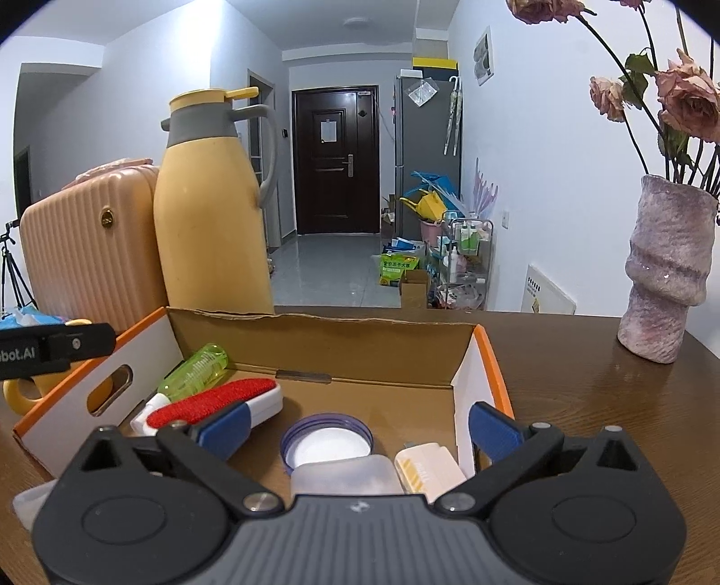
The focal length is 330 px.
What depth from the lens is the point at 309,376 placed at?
0.324 meters

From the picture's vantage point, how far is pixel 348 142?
12.977 ft

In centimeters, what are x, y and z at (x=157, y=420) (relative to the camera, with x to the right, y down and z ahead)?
(-13.2, 6.2, 18.2)

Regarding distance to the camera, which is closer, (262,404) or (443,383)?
(262,404)

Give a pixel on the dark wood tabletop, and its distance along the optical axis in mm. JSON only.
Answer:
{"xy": [607, 405], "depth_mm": 270}

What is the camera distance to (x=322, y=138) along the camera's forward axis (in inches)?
156.65

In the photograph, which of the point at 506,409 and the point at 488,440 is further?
the point at 506,409

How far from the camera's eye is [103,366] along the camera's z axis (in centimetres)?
23.5

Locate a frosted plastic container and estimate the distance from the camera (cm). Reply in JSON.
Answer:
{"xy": [346, 477], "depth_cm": 17.4}

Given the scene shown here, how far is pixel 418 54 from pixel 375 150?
151.2 cm

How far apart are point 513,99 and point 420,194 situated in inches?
52.49

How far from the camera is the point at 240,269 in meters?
0.367

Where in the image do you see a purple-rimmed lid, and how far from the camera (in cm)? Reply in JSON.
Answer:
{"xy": [328, 443], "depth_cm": 23.0}

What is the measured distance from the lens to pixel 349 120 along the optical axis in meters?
3.833

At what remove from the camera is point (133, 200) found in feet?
1.032

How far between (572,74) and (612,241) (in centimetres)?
59.5

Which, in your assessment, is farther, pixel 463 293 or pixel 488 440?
pixel 463 293

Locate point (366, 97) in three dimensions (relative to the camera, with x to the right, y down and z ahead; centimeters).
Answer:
(6.3, -298.3, 366.5)

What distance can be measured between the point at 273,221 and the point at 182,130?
3.712 metres

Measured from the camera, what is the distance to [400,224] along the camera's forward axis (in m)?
2.854
